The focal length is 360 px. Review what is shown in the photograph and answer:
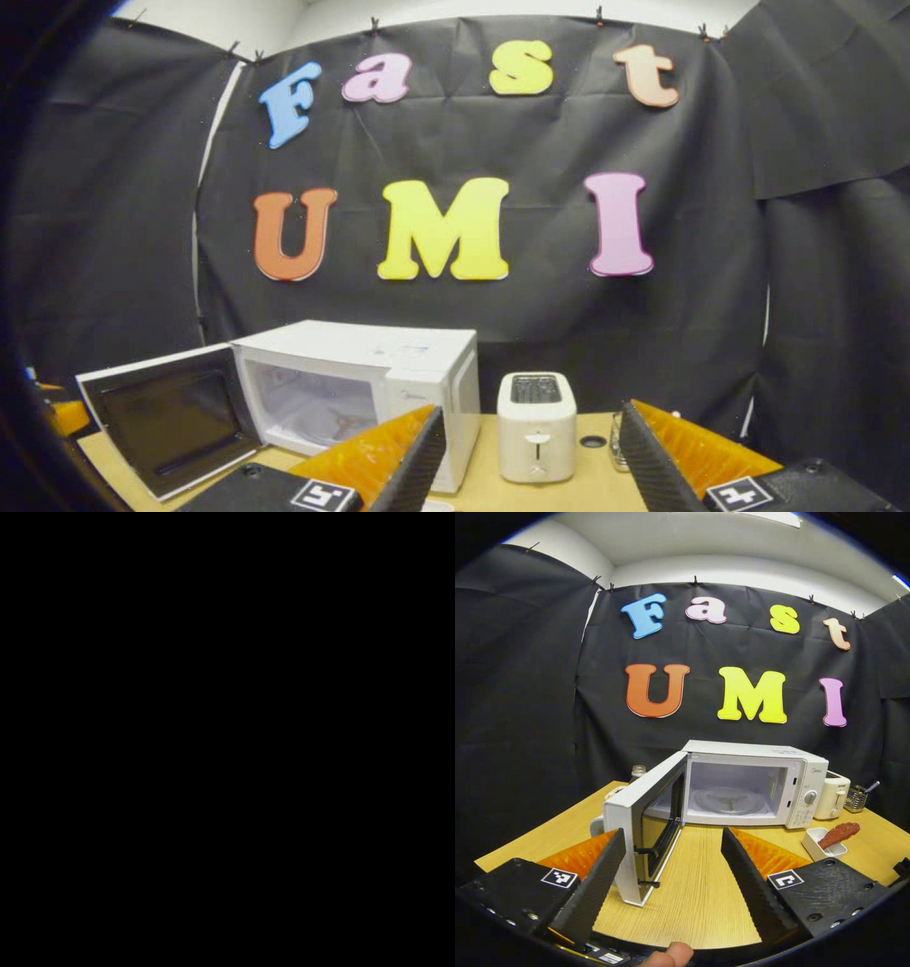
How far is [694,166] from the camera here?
77.9cm

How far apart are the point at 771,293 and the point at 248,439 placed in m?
1.284

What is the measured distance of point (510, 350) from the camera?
877 mm

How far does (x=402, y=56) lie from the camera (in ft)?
3.320

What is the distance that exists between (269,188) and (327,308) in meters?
0.498

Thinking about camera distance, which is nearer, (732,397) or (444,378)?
(444,378)

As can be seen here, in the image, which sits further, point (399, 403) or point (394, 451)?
point (399, 403)

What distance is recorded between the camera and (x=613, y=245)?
826 mm

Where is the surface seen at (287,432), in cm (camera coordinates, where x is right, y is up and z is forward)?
(-36.0, -38.9, 56.5)

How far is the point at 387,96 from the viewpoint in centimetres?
100.7

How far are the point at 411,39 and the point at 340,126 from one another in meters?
0.444

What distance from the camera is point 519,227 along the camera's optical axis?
90.1 cm

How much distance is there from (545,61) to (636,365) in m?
1.072

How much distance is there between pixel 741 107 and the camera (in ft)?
2.326

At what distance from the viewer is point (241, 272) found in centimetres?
103.5

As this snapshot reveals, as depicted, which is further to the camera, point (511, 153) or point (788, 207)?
point (511, 153)

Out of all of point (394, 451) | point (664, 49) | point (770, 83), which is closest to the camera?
point (394, 451)

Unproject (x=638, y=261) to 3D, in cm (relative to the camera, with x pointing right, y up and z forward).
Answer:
(46.5, -1.3, 80.4)

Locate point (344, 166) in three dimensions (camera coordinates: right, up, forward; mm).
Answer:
(-344, 301, 996)

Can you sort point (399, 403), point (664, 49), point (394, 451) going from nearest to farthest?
1. point (394, 451)
2. point (399, 403)
3. point (664, 49)

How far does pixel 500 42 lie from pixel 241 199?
1.059 meters

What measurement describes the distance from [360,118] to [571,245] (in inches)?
30.76

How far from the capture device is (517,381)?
62.5 cm
